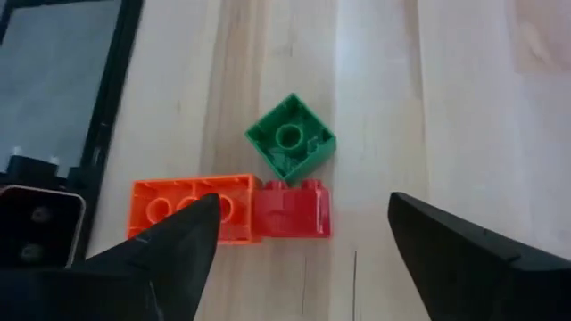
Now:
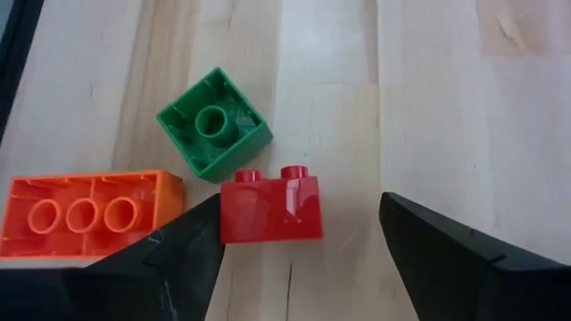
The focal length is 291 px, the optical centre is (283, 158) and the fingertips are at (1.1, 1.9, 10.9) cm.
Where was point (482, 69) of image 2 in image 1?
[515, 85]
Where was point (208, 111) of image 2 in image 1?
[286, 128]
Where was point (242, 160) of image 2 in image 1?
[314, 167]
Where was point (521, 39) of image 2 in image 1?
[550, 59]
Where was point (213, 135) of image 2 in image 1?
[292, 148]
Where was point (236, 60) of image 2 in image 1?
[300, 83]
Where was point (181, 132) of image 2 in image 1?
[264, 145]
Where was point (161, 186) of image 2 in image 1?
[252, 188]
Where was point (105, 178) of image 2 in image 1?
[206, 181]
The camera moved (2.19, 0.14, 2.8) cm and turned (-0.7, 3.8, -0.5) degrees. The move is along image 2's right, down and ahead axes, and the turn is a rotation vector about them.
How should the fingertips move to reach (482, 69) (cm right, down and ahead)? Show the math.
In image 1: (515, 85)
Lens distortion: small
With the camera's turn undone = (515, 85) rotated by (0.7, -3.8, 0.5) degrees = (486, 87)
Parallax in y = 87 - 69 = 18 px
Pixels from centre = 87 - 158 = -71 px
Depth = (focal length × move down - pixels from centre × move ahead) / parallax = (291 × 0.14 - (-71) × 2.8) / 18 = (40.74 - (-198.8)) / 18 = 239.54 / 18 = 13.3 cm
Right of the camera = (x - centre x) × depth / focal length = (482 - 283) × 13.3 / 291 = 9.1 cm
Down from the camera = (y - centre y) × depth / focal length = (69 - 158) × 13.3 / 291 = -4.1 cm
From the fingertips = (right, down, depth) - fingertips = (9.1, -4.1, 13.3) - (1.1, 1.9, 10.9) = (8.0, -6.0, 2.4) cm
Between the fingers? no
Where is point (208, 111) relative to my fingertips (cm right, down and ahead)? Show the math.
In image 1: (286, 128)
Lens distortion: small
With the camera's turn undone = (286, 128) rotated by (0.7, -3.8, 0.5) degrees = (267, 124)
Parallax in x = 267 - 208 = 59 px
Pixels from centre = 267 - 283 = -16 px
Depth = (focal length × move right - pixels from centre × move ahead) / parallax = (291 × 2.19 - (-16) × 2.8) / 59 = (637.29 - (-44.8)) / 59 = 682.09 / 59 = 11.6 cm
Right of the camera = (x - centre x) × depth / focal length = (208 - 283) × 11.6 / 291 = -3.0 cm
Down from the camera = (y - centre y) × depth / focal length = (111 - 158) × 11.6 / 291 = -1.9 cm
From the fingertips = (right, down, depth) - fingertips = (-3.0, -1.9, 11.6) - (1.1, 1.9, 10.9) = (-4.1, -3.8, 0.7) cm
Between the fingers? no
